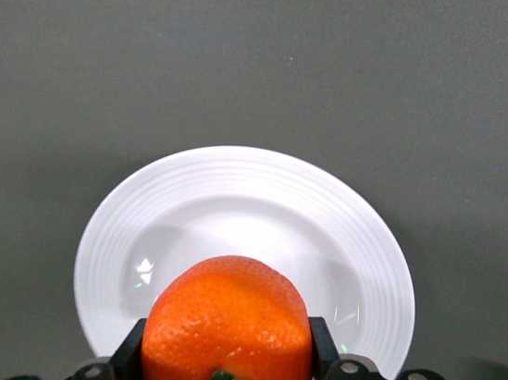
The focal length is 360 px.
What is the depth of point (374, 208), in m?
0.23
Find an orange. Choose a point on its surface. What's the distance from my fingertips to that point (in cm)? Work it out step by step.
Where the fingertips would meet: pixel (232, 348), depth: about 16.4 cm
Orange: pixel (227, 345), depth: about 12.0 cm
Ahead = object depth - fingertip depth = 12.0 - 16.4 = -4.4 cm
Right of the fingertips: about 0.1 cm
Down from the fingertips: about -1.8 cm
Total distance = sqrt(ahead^2 + right^2 + down^2) = sqrt((-4.4)^2 + 0.1^2 + (-1.8)^2) = 4.8 cm
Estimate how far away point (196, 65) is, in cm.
21.8
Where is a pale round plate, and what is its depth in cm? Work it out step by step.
Pixel: (198, 204)
Edges: (79, 244), (408, 270)
Size in pixels = sqrt((408 - 79)^2 + (270 - 244)^2) = 330 px
True size: about 20.9 cm
Depth = focal length * true size / size in pixels = 360 * 20.9 / 330 = 22.8 cm
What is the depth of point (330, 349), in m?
0.13
